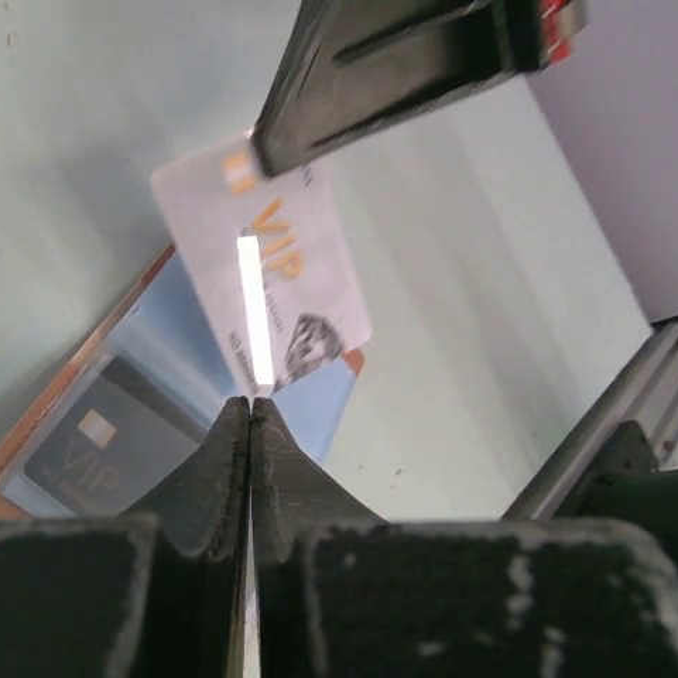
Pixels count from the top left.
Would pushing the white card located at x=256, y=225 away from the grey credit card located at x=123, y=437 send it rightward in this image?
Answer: Yes.
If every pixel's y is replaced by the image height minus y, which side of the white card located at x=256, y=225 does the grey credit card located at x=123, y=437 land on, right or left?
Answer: Left.
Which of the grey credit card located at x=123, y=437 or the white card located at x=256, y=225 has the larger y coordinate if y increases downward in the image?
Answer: The grey credit card.
